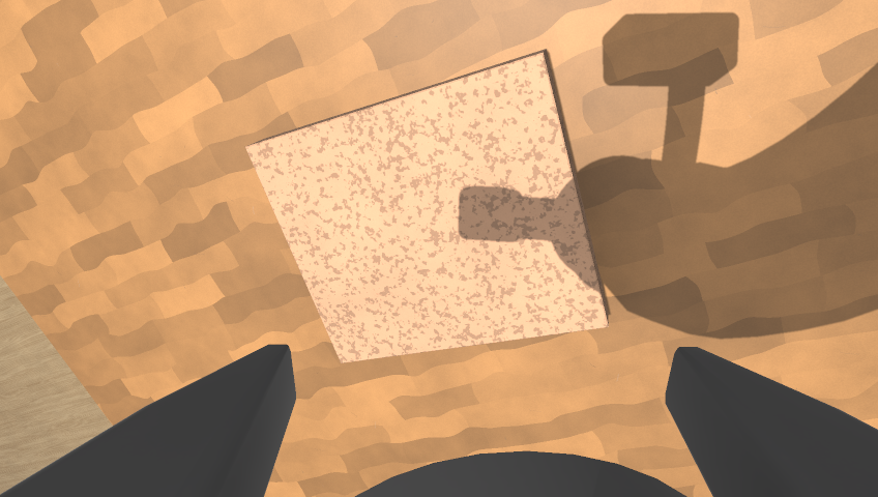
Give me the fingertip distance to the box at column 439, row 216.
214 millimetres.
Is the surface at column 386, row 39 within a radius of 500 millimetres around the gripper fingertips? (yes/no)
Yes.
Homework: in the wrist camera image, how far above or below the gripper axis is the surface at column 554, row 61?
46 millimetres up.
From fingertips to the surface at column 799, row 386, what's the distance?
318 millimetres.
